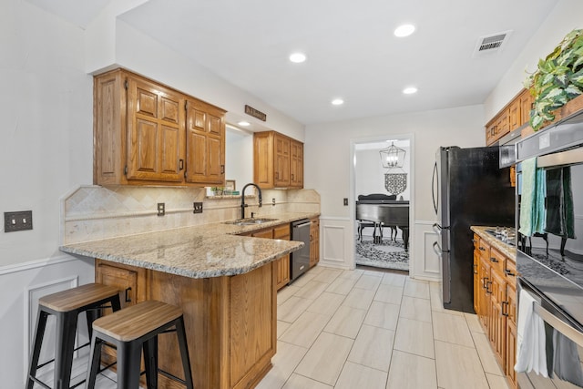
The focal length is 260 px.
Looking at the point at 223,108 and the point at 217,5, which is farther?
the point at 223,108

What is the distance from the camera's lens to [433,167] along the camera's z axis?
392 centimetres

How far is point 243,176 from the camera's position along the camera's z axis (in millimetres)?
3930

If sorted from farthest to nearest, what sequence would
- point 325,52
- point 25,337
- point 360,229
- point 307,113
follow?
1. point 360,229
2. point 307,113
3. point 325,52
4. point 25,337

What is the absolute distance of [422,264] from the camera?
3.96 m

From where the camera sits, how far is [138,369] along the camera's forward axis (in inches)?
47.6

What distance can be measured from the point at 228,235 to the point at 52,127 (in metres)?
1.46

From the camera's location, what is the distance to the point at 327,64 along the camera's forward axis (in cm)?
252

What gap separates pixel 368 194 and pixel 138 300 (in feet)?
23.7

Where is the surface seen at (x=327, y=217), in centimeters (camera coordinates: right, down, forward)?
(63, 40, 465)

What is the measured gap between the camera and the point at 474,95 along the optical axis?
3.30m

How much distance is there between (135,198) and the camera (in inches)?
92.1

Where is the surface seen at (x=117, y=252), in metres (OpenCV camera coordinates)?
(-1.09, 0.37, 1.65)

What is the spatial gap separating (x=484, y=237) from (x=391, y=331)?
1.19 m

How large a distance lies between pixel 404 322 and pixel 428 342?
0.38m

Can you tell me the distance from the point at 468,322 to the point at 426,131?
8.47 feet

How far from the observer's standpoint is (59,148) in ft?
6.10

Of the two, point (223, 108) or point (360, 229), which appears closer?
point (223, 108)

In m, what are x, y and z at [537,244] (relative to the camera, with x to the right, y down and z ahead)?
(1.12, 0.23, 1.20)

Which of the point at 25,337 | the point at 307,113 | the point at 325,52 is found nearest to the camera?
the point at 25,337

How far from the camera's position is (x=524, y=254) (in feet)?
4.34

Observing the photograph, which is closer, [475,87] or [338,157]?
[475,87]

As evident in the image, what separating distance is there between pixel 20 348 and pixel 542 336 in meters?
2.85
